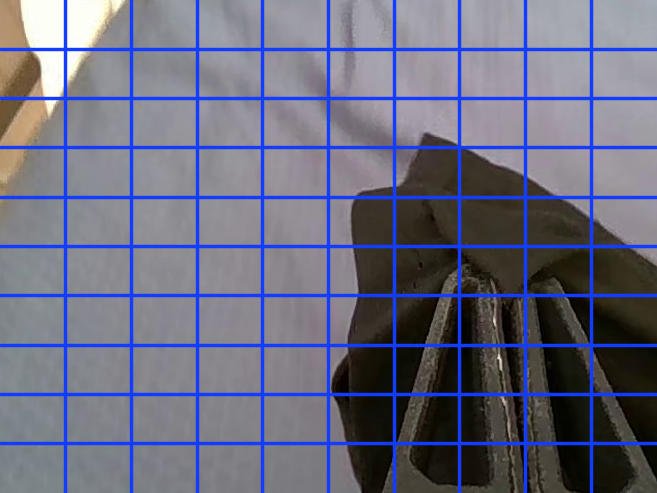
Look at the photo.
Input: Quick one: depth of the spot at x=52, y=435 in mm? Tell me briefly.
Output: About 270 mm.
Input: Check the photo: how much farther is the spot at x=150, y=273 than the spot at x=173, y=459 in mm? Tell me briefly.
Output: 57 mm behind.
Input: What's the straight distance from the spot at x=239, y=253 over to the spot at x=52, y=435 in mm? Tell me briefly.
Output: Roughly 101 mm in a straight line.
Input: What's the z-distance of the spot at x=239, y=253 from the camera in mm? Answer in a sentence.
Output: That's 305 mm.
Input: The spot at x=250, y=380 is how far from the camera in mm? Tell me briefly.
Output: Depth: 266 mm.
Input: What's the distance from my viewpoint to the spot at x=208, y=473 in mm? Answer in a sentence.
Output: It's about 245 mm away.
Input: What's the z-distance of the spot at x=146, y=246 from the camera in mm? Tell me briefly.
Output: Roughly 320 mm.
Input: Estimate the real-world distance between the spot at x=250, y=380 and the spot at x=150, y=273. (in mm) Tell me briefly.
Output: Approximately 74 mm.
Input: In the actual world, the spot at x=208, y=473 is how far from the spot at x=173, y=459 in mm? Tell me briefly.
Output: Approximately 15 mm.
